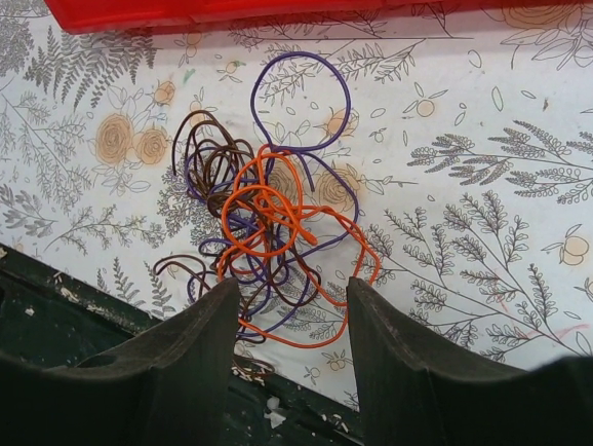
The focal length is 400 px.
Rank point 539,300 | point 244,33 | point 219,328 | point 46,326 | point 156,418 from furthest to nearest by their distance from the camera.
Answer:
1. point 46,326
2. point 244,33
3. point 539,300
4. point 219,328
5. point 156,418

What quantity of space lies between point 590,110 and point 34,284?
1.351 feet

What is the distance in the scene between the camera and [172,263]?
271 millimetres

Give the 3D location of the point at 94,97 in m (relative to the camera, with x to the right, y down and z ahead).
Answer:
(-0.162, -0.101, 0.325)

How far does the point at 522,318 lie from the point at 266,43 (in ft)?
0.714

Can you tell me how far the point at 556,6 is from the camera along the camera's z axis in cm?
19.6

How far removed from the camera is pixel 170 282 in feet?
0.907

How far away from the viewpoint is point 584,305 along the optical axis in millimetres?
179

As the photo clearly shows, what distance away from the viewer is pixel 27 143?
35.7 cm

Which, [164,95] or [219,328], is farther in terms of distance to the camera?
[164,95]

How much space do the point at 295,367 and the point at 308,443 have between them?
4.5 centimetres

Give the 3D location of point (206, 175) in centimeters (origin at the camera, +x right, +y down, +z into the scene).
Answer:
(-5.5, -2.9, 24.7)

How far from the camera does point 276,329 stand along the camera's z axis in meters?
0.241

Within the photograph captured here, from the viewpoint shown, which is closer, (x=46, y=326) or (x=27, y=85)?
(x=46, y=326)

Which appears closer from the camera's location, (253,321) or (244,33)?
(253,321)

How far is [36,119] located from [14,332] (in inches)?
7.40

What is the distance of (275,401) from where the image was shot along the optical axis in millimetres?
242

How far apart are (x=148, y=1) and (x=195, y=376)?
254mm

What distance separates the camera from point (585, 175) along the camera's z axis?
0.605ft

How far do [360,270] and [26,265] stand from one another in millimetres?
304

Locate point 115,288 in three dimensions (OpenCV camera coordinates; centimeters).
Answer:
(-13.5, 4.9, 29.7)

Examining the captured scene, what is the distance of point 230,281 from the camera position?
0.136 metres

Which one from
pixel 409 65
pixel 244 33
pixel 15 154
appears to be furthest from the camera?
pixel 15 154
